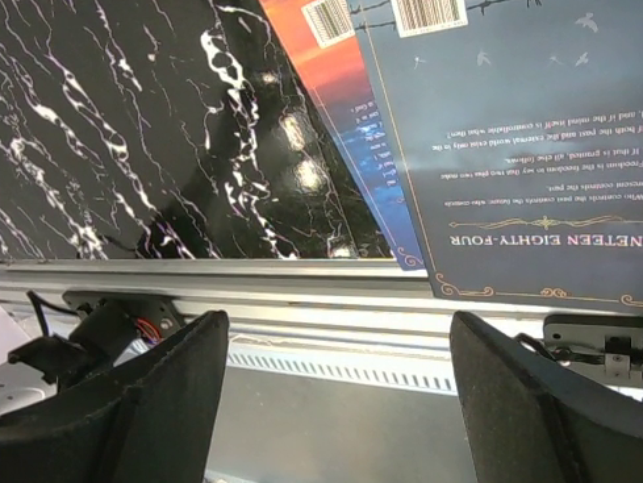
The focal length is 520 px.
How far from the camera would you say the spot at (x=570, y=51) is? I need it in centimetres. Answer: ~20.2 centimetres
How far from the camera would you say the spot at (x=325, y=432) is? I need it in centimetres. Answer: ~66.2 centimetres
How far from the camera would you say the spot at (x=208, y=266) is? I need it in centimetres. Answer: ~53.4 centimetres
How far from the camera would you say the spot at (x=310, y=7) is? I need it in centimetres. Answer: ~27.0 centimetres
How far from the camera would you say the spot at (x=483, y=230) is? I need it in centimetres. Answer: ~27.4 centimetres
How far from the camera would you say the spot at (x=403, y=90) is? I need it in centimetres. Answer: ~24.4 centimetres
